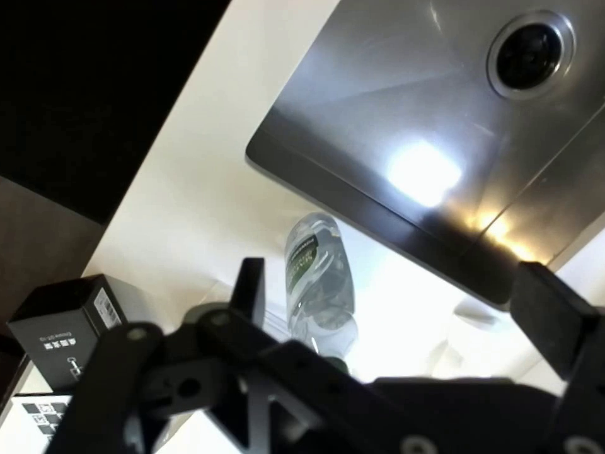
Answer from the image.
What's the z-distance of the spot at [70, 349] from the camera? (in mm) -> 511 mm
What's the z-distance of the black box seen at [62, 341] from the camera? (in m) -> 0.505 m
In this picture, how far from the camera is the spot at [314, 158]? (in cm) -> 66.2 cm
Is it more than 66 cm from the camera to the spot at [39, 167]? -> yes
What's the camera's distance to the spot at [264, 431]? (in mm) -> 98 mm
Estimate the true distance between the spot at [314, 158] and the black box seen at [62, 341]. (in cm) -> 39.1 cm
